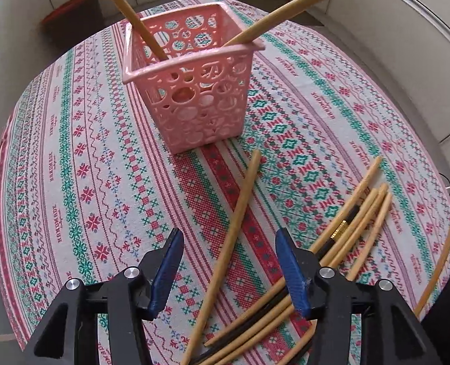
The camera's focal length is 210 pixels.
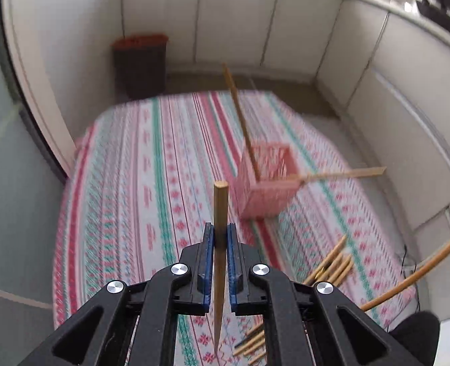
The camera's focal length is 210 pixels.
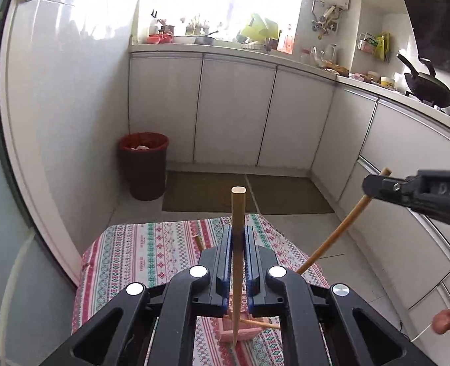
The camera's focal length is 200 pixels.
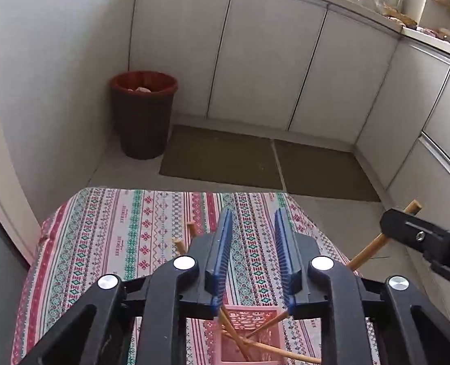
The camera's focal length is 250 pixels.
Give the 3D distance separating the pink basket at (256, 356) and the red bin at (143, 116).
Just about 81.5 cm.

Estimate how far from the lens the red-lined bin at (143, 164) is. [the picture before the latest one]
Looks like 90.1 cm.

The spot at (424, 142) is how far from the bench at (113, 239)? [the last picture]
The distance is about 102.0 cm.

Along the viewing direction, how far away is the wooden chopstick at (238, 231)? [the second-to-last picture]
The camera is 11.4 cm from the wooden chopstick at (238, 231).

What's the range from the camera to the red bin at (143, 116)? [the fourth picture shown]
The depth is 85.4 cm.

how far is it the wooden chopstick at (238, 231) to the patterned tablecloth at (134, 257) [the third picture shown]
They're about 43.3 cm apart.

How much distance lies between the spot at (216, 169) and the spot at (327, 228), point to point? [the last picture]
49.3 cm or so.

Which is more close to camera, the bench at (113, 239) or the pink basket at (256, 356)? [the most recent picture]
That's the pink basket.

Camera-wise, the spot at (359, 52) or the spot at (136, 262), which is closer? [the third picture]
The spot at (136, 262), I think.

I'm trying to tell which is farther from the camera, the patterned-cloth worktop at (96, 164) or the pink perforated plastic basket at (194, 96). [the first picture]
The patterned-cloth worktop is the farther one.

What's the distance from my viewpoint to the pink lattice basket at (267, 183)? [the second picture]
I'd estimate 24.6 cm.

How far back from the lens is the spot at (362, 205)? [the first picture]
Somewhere near 15.9 cm.

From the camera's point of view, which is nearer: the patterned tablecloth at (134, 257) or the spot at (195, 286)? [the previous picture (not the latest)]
It looks like the spot at (195, 286) is nearer.

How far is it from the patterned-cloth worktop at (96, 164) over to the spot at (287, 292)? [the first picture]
roughly 20.7 cm

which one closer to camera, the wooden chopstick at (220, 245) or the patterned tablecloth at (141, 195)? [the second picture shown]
The nearer one is the wooden chopstick.

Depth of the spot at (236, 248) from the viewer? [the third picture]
Maybe 11.4 cm.

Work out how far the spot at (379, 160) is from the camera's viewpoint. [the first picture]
About 17.4 cm.

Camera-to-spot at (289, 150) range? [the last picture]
Close to 121.6 cm.

